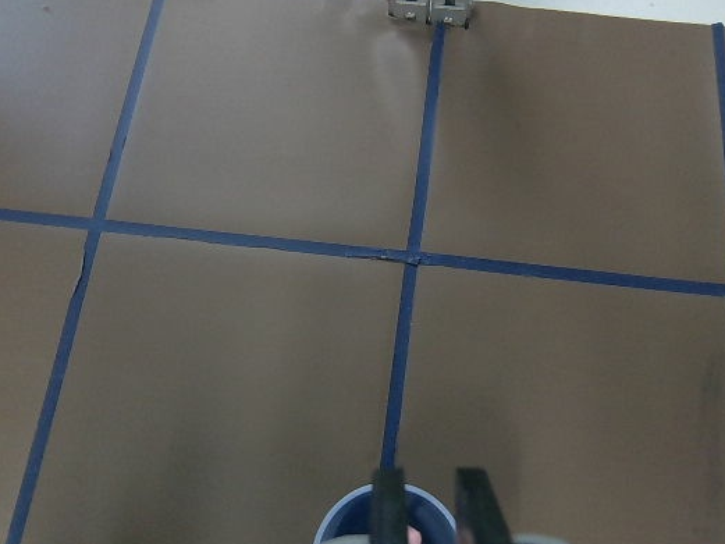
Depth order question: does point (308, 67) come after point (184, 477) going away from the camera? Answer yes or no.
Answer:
yes
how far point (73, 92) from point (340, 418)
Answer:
34.9 cm
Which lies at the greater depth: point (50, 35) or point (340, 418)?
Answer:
point (50, 35)
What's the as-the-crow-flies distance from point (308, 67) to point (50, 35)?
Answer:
22.5 cm
